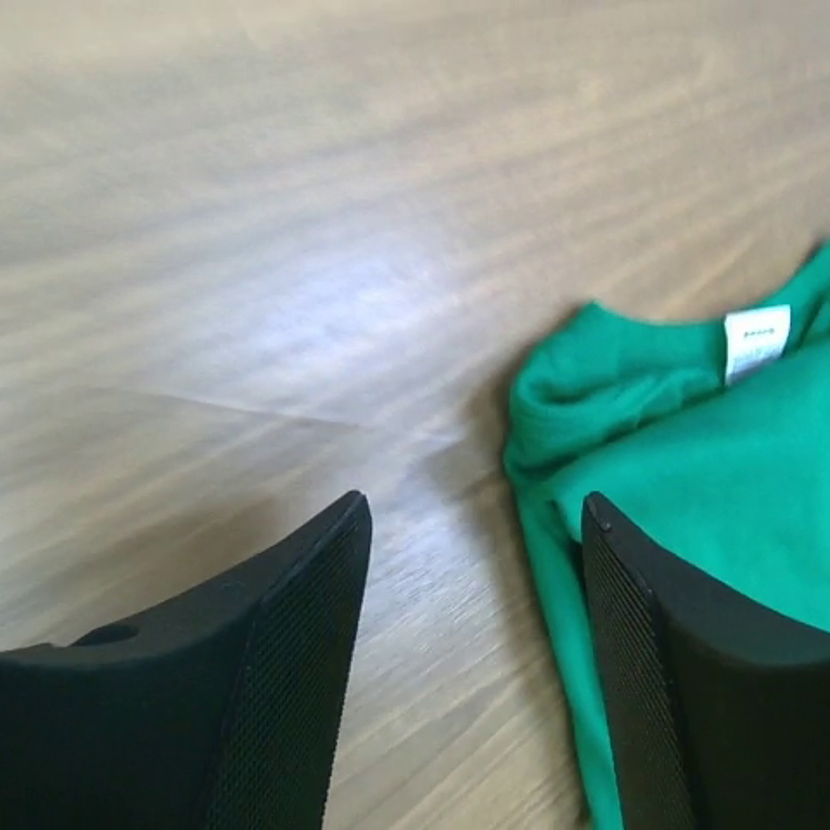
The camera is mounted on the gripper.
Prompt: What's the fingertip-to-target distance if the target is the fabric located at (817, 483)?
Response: approx 19.5 cm

